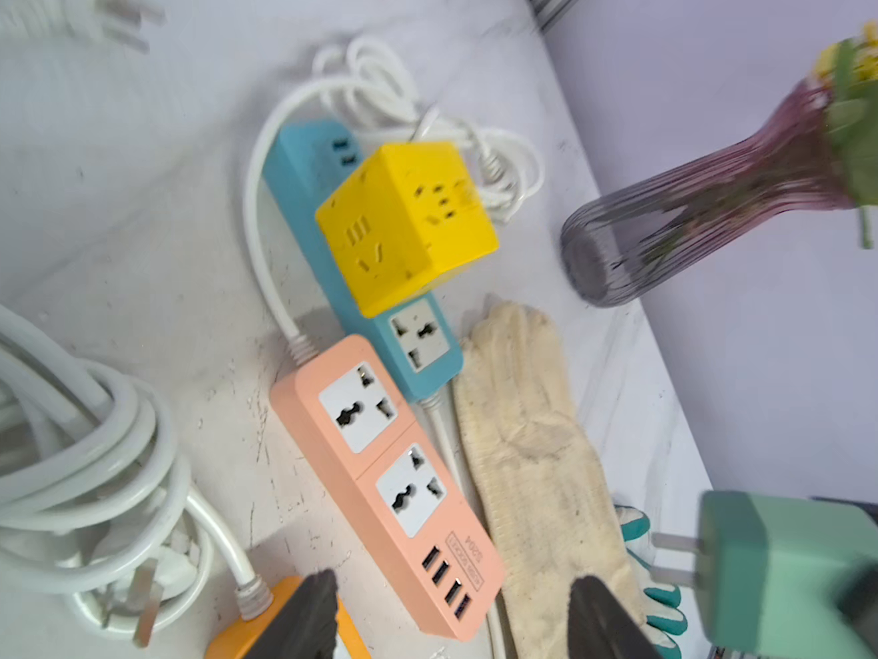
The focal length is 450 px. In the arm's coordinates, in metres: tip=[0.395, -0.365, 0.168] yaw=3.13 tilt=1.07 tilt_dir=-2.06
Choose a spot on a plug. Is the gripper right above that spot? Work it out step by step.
Plug: at (785, 575)
Spot straight below the gripper: (252, 580)
Offset right in the image: about 0.095 m
Offset up in the image: about 0.003 m
Image right, in the arm's axes = (cos(yaw), sin(yaw)) = (cos(3.13), sin(3.13)) = (-1.000, 0.012)
Image up, in the arm's axes = (-sin(yaw), cos(yaw)) = (-0.012, -1.000)
Move = offset right * image right + offset up * image up = 0.095 * (-1.000, 0.012) + 0.003 * (-0.012, -1.000) = (-0.095, -0.002) m
Target = tip + move = (0.395, -0.365) + (-0.095, -0.002) = (0.300, -0.367) m
Distance to move = sqrt((-0.095)^2 + (-0.002)^2) = 0.095 m
Lined up (within 0.02 m)? 0.095 >= 0.02, so no
